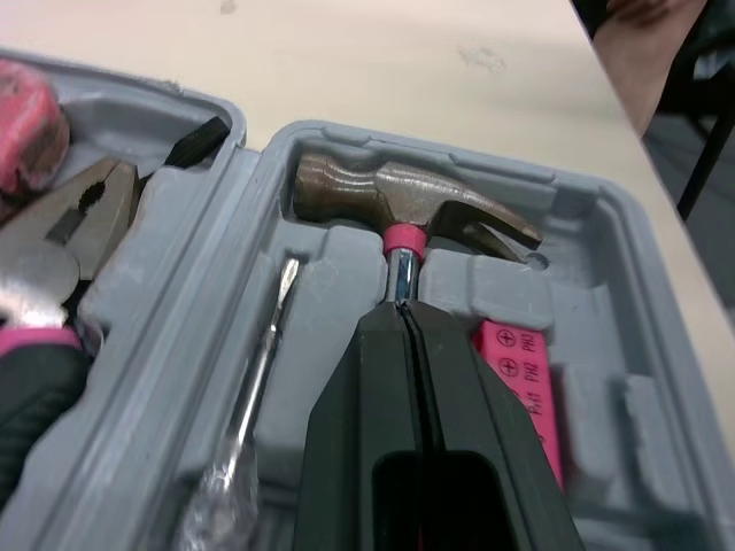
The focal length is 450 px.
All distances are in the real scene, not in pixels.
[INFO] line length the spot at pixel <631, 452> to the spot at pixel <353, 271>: 3.2 inches
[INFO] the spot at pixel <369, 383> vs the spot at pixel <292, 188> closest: The spot at pixel <369, 383>
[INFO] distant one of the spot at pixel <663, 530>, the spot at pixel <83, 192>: The spot at pixel <83, 192>
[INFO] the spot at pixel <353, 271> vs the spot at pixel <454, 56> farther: The spot at pixel <454, 56>
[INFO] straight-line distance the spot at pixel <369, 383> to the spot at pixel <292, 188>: 3.5 inches
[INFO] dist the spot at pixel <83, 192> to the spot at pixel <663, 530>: 6.6 inches
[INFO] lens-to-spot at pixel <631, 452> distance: 4.1 inches
